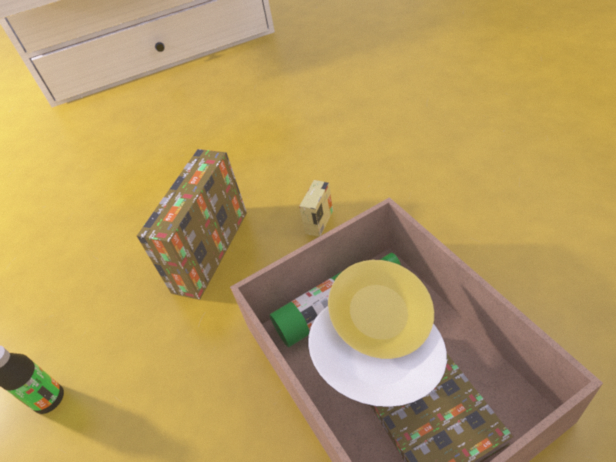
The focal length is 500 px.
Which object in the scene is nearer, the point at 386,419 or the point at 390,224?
the point at 386,419

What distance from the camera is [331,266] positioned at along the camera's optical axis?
841 mm

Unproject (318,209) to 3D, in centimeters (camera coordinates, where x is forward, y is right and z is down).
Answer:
(91.1, 1.9, -4.0)

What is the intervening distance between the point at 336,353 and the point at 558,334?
0.35 metres

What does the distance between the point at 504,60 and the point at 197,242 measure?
92.3 centimetres

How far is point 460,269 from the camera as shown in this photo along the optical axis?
72.1 cm

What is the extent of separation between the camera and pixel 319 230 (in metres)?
0.94

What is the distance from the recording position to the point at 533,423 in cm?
66.9

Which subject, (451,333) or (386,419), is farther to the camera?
(451,333)

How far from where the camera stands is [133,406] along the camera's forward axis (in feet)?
2.53

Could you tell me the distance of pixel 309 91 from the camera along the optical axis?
1.30 metres

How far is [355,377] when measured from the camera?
64.2 cm

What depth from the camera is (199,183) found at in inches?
33.64

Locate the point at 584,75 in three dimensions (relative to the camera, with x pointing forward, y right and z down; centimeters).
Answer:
(117.4, 65.5, -36.9)

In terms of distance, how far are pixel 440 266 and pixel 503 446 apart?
261 mm

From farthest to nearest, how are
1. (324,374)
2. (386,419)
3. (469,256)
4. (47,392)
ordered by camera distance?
(469,256), (47,392), (386,419), (324,374)

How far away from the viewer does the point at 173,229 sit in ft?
2.59

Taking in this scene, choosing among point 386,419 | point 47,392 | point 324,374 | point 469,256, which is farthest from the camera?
point 469,256

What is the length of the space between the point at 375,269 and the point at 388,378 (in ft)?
0.53

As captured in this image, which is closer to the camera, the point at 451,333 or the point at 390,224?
the point at 451,333

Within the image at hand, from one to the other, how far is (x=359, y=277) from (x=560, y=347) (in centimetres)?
27.2

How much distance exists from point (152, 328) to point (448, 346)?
497mm

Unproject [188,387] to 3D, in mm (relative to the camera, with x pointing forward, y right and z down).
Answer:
(779, -188, 246)
